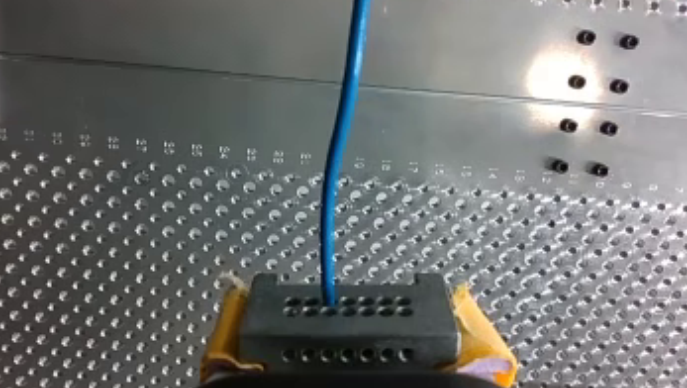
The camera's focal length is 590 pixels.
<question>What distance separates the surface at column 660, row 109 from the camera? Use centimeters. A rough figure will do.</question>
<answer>43 cm.</answer>
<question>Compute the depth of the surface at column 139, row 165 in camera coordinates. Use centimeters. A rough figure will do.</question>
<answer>44 cm.</answer>
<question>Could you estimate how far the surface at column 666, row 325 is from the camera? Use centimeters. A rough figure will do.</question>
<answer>48 cm.</answer>
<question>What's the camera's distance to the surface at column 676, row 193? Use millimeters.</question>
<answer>451 mm.</answer>
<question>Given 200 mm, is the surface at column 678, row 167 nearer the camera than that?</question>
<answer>No.</answer>
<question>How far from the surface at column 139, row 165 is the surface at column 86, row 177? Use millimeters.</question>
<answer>41 mm.</answer>
